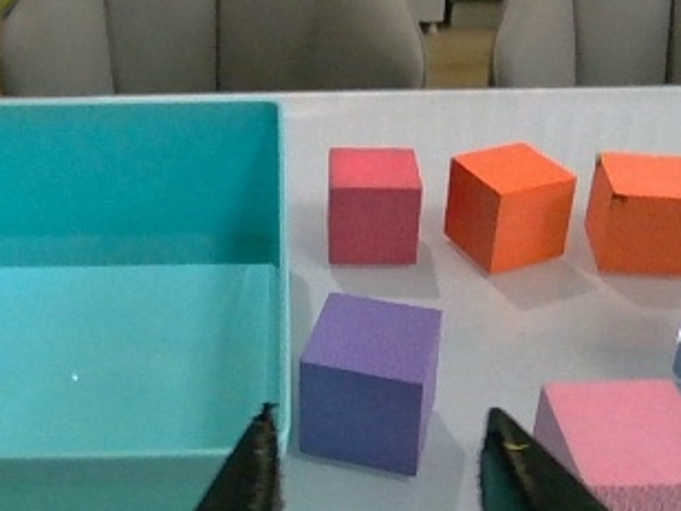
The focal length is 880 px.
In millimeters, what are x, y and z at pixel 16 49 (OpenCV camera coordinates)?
(-364, -231, 956)

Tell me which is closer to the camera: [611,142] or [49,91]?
[611,142]

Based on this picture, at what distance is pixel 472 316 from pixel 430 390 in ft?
0.39

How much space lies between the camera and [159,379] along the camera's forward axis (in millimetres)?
491

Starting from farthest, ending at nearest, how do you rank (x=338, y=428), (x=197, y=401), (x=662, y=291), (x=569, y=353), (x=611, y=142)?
(x=611, y=142)
(x=662, y=291)
(x=569, y=353)
(x=197, y=401)
(x=338, y=428)

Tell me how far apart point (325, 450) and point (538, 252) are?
0.23 m

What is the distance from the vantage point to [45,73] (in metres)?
0.97

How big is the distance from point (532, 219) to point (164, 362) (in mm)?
252

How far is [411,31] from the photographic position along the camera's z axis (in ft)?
3.14

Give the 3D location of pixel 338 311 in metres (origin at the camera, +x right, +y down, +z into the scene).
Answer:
(-0.002, 0.028, 0.440)

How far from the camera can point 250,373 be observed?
1.636 feet

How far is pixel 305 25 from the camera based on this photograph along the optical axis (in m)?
1.03

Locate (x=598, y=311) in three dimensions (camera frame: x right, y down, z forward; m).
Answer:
(0.160, 0.035, 0.563)

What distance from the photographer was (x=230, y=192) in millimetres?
597

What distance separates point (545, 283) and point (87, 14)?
0.66 metres

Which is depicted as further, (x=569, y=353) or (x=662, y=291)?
(x=662, y=291)

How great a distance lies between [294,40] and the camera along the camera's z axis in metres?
1.03

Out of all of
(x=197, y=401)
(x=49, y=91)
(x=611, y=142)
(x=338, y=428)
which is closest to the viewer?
(x=338, y=428)

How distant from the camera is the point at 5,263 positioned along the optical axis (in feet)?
1.92

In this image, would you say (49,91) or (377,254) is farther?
(49,91)

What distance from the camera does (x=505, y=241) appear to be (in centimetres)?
57.8

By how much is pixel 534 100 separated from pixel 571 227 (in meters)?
0.24

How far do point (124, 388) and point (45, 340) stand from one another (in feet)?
0.23
